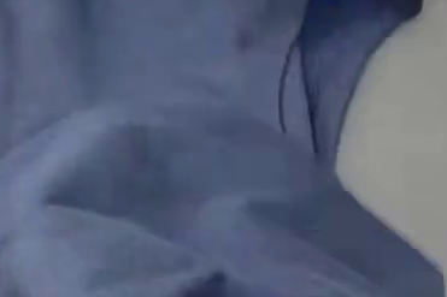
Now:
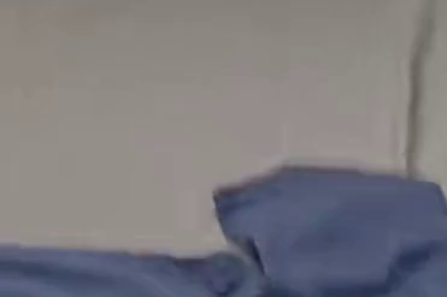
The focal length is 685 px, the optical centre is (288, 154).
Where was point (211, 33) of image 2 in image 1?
out of view
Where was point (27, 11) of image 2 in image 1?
out of view
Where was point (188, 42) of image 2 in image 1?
out of view
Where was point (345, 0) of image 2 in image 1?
out of view
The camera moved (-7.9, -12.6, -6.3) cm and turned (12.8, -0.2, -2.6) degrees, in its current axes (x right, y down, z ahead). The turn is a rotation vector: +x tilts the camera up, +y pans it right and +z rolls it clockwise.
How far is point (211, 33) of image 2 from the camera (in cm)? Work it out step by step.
Same point in image 1: out of view, so can't triangulate
Depth by eye ≈ 78.8 cm
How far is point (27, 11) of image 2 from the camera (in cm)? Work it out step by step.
Same point in image 1: out of view, so can't triangulate
Depth by eye ≈ 86.8 cm
